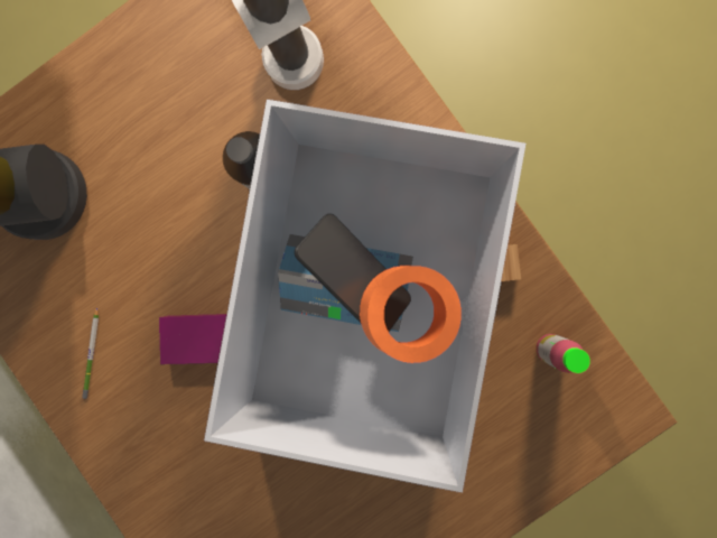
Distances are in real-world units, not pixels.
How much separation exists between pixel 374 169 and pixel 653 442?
4.103 feet

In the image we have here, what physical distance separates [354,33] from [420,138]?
0.931ft

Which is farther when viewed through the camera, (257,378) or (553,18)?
(553,18)

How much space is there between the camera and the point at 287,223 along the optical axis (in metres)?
0.95

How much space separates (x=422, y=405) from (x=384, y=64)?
0.51 metres

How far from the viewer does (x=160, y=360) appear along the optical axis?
92.1 cm

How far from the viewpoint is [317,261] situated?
759 millimetres

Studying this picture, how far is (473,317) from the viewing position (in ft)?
2.75

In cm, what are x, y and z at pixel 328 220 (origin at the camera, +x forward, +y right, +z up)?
(77.6, -3.6, 6.0)

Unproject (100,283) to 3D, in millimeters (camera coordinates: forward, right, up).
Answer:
(965, -393, -21)

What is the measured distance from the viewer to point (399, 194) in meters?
0.94

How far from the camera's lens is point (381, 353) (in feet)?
3.08

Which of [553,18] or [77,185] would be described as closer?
[77,185]

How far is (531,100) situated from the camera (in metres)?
1.74

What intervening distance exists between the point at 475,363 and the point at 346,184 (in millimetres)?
344

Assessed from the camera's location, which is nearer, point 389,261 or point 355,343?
point 389,261

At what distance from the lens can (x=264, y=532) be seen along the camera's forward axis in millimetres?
947
